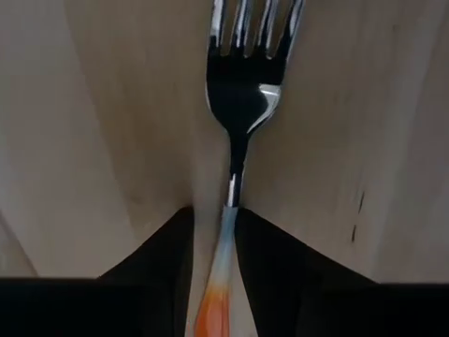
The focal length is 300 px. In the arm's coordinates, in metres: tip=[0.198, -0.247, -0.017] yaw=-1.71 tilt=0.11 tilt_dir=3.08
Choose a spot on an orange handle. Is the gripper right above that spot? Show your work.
Orange handle: pixel (213, 314)
Where the gripper would land: (219, 224)
Offset right in the picture ~ -0.002 m
Offset up in the picture ~ -0.039 m
Picture right, in the arm's axes = (cos(yaw), sin(yaw)) = (cos(-1.71), sin(-1.71)) = (-0.139, -0.990)
Picture up, in the arm's axes = (-sin(yaw), cos(yaw)) = (0.990, -0.139)
Move = offset right * picture right + offset up * picture up = -0.002 * (-0.139, -0.990) + (-0.039) * (0.990, -0.139) = (-0.038, 0.007) m
New position = tip + move = (0.198, -0.247) + (-0.038, 0.007) = (0.160, -0.240) m
Length of the move = sqrt((-0.038)**2 + 0.007**2) = 0.039 m
Lined up (within 0.02 m)? 0.039 >= 0.02, so no
